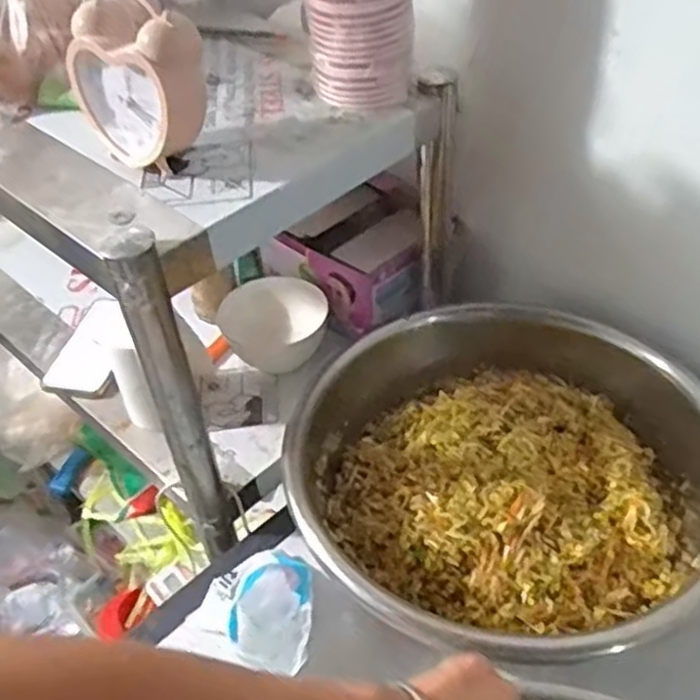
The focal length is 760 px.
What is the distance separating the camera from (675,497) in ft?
2.308

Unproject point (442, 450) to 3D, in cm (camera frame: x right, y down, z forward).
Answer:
(8.9, 9.7, 72.7)

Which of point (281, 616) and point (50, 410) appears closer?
point (281, 616)

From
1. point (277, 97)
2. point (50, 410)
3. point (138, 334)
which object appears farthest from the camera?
point (50, 410)

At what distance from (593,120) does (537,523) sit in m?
0.372

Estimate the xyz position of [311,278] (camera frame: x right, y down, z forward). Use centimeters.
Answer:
(-4.7, -8.6, 91.9)

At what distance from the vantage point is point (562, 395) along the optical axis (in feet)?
2.520

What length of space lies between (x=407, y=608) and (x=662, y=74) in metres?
0.491

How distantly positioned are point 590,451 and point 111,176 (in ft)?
1.643

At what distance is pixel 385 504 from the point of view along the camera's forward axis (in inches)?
27.66

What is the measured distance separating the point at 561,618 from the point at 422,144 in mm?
452

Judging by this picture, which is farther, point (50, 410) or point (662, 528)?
point (50, 410)

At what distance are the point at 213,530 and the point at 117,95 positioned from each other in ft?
1.371

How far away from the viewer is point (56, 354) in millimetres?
943

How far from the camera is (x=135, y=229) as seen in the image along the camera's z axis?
0.579m

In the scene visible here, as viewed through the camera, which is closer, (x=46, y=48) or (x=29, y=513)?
(x=46, y=48)

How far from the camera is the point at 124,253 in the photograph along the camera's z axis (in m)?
0.547

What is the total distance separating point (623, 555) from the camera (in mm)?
655

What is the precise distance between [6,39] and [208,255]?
1.103 ft

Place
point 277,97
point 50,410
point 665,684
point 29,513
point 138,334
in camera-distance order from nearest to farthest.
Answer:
1. point 138,334
2. point 665,684
3. point 277,97
4. point 50,410
5. point 29,513

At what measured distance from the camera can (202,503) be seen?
73.1 cm

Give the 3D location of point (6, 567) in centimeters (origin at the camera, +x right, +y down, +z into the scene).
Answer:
(-70.3, 44.5, 153.3)

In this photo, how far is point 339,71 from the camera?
68.1 centimetres
